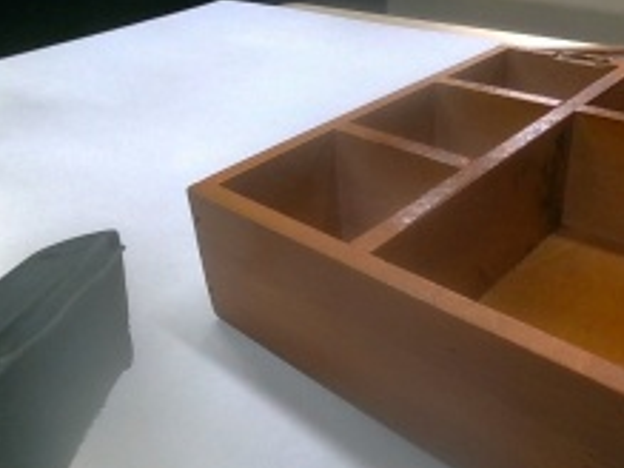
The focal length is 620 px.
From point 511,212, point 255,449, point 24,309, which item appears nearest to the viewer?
point 24,309

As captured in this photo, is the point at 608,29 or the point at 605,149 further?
the point at 608,29

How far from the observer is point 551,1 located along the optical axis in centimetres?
149.6

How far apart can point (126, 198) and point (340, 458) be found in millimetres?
186

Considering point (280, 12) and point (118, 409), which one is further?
point (280, 12)

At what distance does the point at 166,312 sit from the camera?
8.95 inches

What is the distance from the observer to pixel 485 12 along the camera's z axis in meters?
1.648

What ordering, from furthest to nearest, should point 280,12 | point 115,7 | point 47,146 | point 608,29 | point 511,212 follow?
point 608,29
point 115,7
point 280,12
point 47,146
point 511,212

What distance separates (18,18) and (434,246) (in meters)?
0.853

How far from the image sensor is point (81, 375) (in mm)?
78

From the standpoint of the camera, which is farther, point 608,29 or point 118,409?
point 608,29

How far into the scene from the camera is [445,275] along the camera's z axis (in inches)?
7.34

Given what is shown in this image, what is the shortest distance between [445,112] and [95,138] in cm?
21.9

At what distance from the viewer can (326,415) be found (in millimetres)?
178

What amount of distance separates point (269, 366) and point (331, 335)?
0.114 ft

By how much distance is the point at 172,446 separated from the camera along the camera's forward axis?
17.6 cm

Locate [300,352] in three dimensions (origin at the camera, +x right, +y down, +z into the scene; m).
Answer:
(-0.003, 0.036, 0.189)

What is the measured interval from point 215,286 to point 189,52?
36.3cm

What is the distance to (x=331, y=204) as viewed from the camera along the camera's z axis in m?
0.236

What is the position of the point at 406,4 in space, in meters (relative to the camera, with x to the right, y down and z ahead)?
(0.288, -0.699, 1.847)

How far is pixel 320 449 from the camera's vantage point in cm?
16.9

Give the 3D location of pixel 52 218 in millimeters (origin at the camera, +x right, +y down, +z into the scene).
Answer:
(-120, -8, 296)

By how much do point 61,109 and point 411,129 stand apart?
10.72 inches
